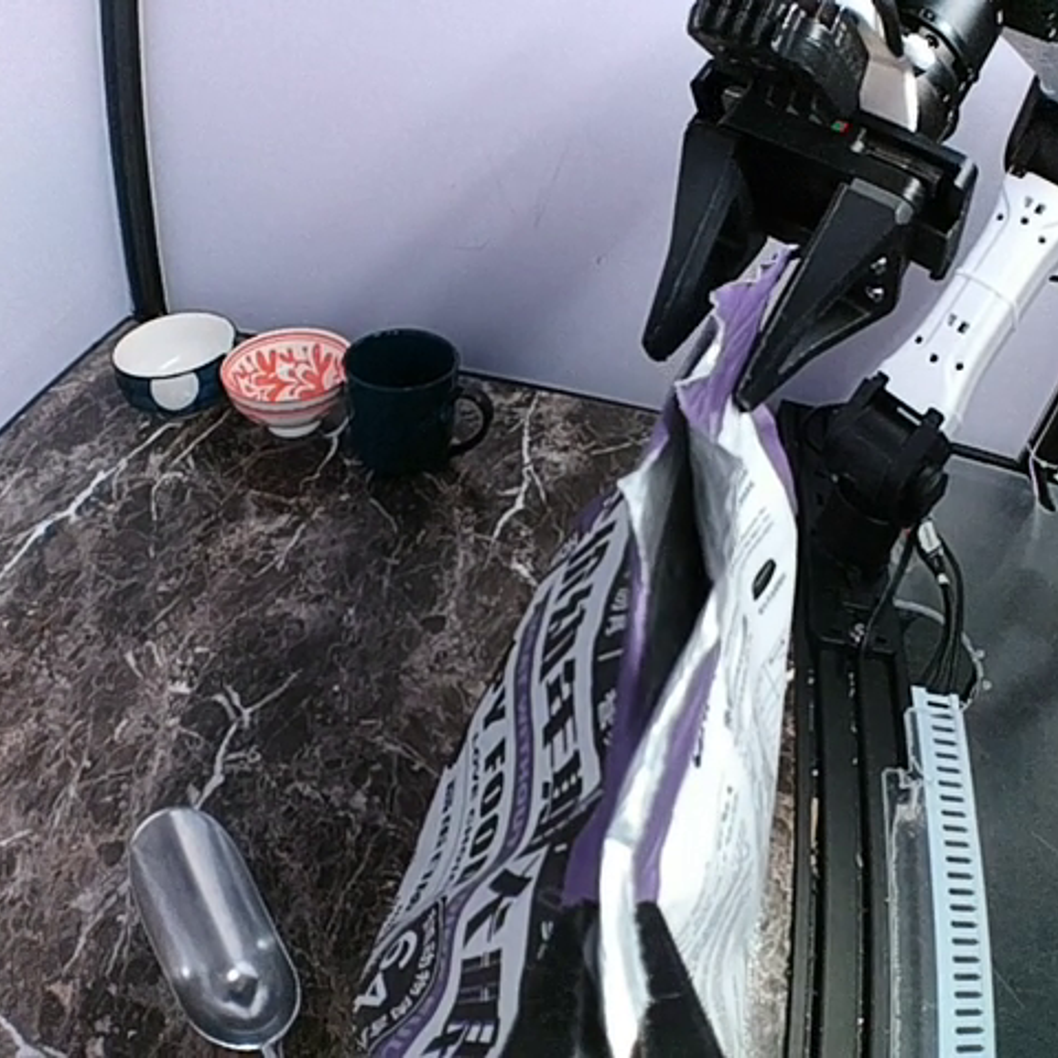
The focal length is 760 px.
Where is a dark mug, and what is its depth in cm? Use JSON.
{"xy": [393, 424], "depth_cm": 54.0}
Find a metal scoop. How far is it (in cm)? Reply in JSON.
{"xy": [210, 931], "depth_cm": 27.7}
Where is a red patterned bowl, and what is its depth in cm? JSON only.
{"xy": [289, 373], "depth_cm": 61.6}
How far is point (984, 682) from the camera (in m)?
0.51
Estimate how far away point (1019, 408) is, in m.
0.70
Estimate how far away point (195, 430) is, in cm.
58.4
